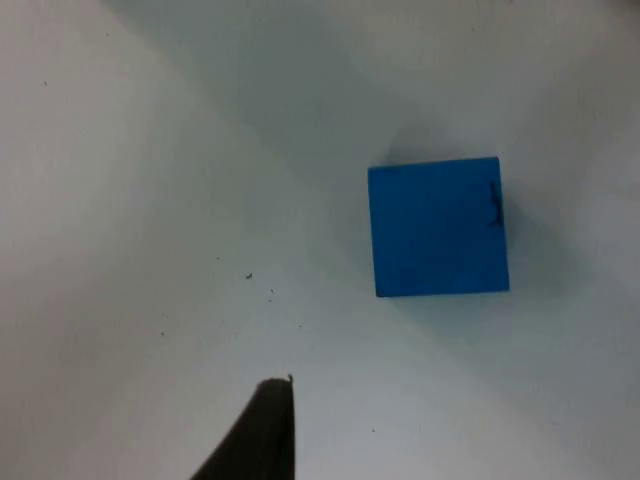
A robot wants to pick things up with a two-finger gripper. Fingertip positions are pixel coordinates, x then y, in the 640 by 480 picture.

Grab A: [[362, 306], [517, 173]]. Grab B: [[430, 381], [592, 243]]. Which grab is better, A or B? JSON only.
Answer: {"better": "A", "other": "slips"}

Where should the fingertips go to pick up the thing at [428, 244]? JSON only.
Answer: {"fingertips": [[347, 240], [520, 230]]}

